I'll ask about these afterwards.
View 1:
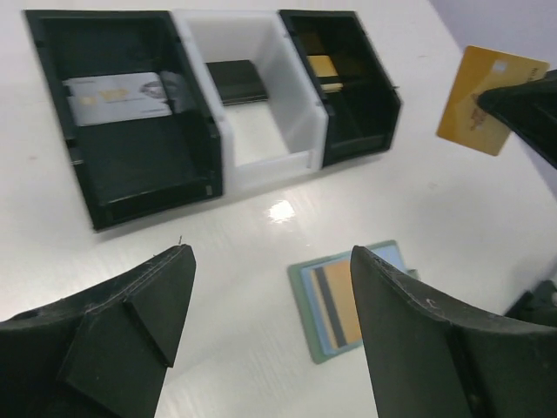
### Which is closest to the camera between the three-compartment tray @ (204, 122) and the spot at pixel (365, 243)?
the three-compartment tray @ (204, 122)

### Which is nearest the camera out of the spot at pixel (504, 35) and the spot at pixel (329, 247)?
the spot at pixel (329, 247)

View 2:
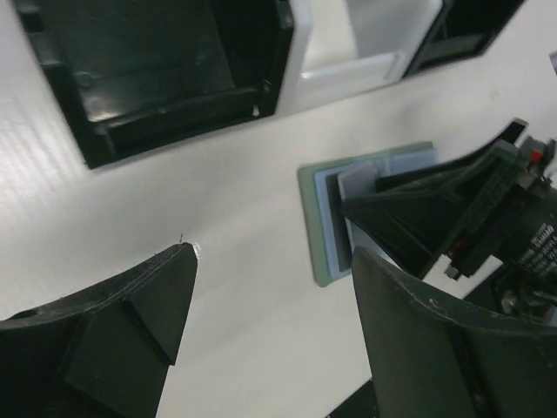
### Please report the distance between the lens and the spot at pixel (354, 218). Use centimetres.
26.5 cm

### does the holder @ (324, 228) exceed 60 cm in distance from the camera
no

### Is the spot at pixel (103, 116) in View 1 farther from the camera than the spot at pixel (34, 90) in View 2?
yes

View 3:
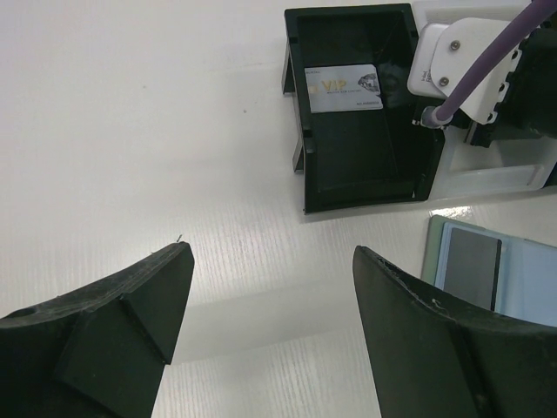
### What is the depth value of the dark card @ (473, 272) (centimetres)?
33.3 cm

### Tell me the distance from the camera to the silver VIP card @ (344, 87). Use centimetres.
37.2 cm

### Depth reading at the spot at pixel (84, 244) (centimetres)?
32.1 cm

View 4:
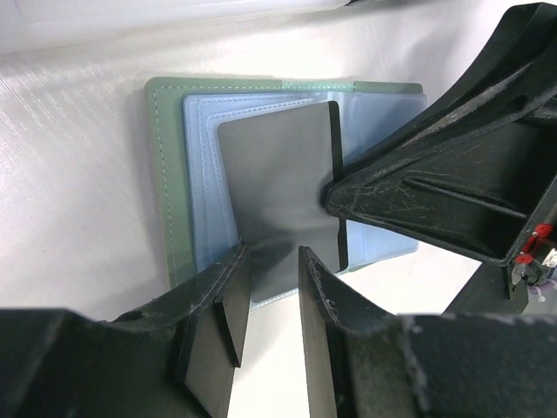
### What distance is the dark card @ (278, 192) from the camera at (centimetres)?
15.3 cm

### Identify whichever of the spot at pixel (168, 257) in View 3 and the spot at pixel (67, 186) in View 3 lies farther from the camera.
the spot at pixel (67, 186) in View 3

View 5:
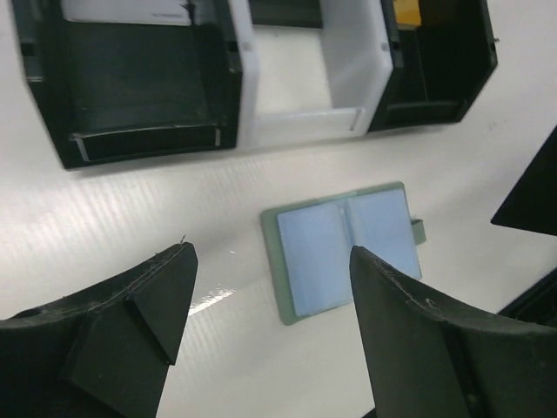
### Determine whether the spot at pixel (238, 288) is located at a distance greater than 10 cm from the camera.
yes

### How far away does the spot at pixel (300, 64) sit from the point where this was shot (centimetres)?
31.8 cm

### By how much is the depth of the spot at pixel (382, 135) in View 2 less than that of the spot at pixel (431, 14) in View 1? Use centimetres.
33.6 cm

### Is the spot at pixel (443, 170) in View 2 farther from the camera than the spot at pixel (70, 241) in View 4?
yes

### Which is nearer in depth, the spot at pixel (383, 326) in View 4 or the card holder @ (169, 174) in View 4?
the spot at pixel (383, 326) in View 4

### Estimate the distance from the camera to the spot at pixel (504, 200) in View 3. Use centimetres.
35.9 cm

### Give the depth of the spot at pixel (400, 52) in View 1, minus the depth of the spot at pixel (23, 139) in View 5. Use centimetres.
32.9 cm

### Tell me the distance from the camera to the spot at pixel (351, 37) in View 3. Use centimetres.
34.2 cm

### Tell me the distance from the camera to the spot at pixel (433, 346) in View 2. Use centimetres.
6.5 cm

